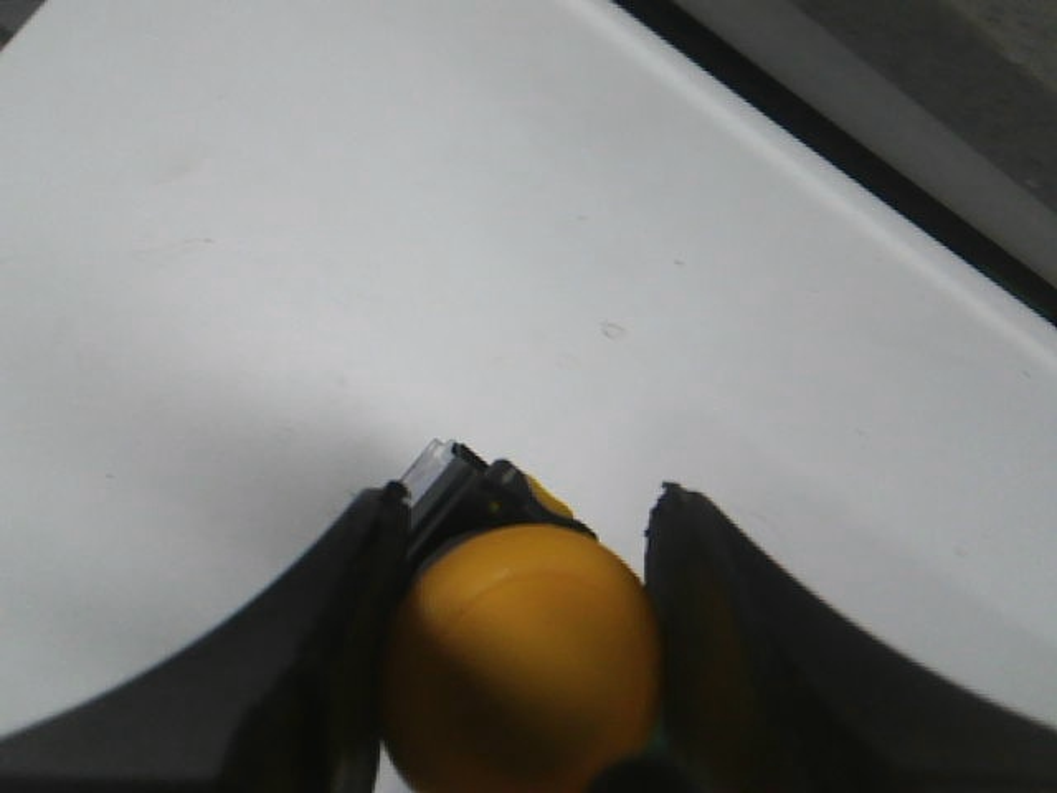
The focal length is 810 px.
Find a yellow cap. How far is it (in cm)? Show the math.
Position in the image: (522, 669)
Opposite edges: (387, 658), (659, 658)
Size in the image = 659 - 387 = 272 px
Real size ≈ 3.6 cm
Distance = focal length · real size / size in the image = 810 · 3.6 / 272 = 10.7 cm
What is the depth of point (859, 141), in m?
0.344
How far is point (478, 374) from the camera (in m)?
0.303
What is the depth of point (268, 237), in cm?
28.9
